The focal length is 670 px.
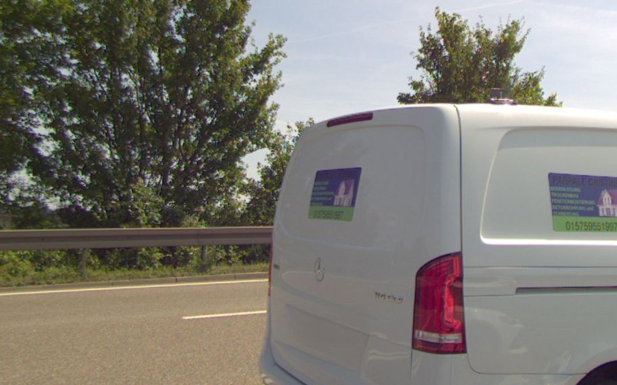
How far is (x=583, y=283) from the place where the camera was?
2.82 meters

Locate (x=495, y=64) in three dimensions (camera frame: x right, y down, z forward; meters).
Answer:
(5.32, -3.50, 18.68)

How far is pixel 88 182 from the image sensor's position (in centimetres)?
209

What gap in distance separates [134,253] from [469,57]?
683 inches

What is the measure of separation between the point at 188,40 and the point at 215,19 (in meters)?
13.6

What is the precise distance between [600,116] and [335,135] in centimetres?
149

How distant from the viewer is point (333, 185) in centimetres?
241

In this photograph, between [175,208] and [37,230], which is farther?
[175,208]

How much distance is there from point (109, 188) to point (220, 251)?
0.39 meters

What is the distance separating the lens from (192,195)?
7.21ft

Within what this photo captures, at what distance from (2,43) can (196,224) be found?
1468cm

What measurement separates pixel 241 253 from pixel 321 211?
33 cm

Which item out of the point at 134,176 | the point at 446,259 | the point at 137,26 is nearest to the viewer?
the point at 134,176

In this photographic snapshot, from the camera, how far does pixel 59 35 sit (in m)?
15.2

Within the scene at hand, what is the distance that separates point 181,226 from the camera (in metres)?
2.17

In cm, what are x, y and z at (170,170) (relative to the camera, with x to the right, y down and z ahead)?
(-43, -7, 218)

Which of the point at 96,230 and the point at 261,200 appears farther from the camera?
the point at 261,200

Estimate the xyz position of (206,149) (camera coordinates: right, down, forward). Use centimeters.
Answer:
(-33, -14, 226)

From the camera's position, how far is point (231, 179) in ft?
7.43

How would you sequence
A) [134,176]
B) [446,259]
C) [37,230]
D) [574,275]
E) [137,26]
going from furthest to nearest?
[137,26]
[574,275]
[446,259]
[134,176]
[37,230]

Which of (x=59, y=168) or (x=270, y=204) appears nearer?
(x=59, y=168)

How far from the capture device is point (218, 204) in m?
2.22

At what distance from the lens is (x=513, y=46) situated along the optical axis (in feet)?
60.0
